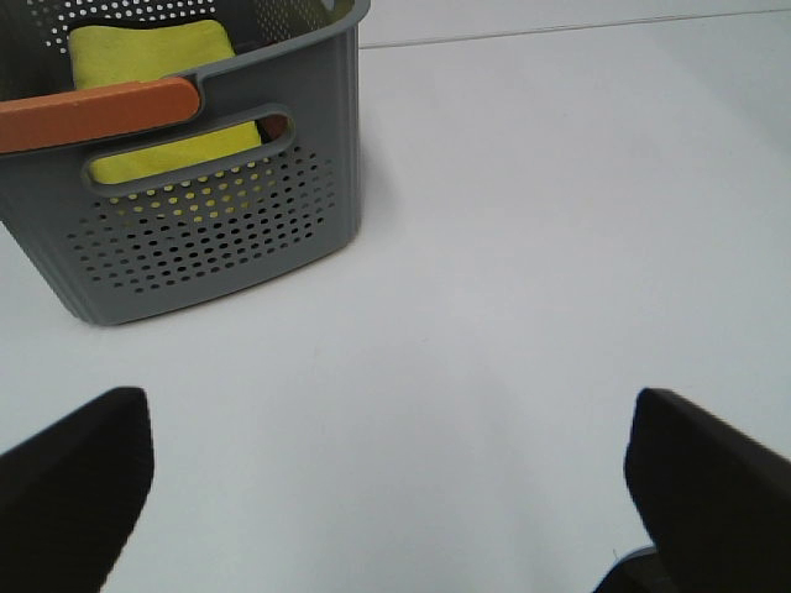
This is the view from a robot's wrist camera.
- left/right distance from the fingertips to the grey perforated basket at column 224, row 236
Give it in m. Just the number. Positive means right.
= -0.106
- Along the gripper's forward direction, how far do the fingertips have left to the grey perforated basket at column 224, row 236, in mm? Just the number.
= 281
